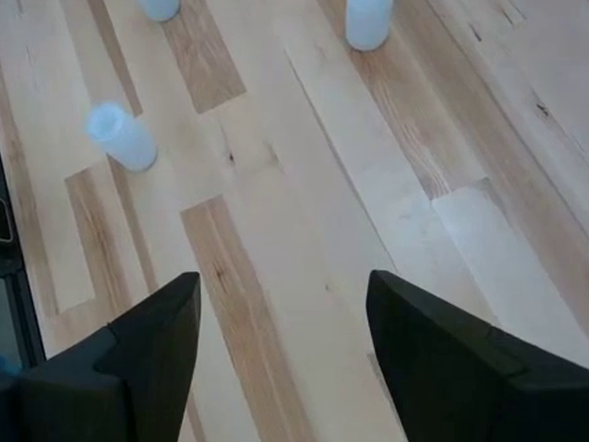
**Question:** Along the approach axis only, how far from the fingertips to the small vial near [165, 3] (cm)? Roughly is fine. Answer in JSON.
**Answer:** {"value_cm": 33}

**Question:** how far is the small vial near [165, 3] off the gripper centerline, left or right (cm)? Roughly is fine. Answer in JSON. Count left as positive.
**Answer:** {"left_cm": 8}

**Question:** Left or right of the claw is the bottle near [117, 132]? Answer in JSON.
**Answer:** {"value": "left"}

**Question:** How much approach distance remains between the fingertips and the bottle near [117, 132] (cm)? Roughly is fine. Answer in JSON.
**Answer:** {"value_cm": 22}

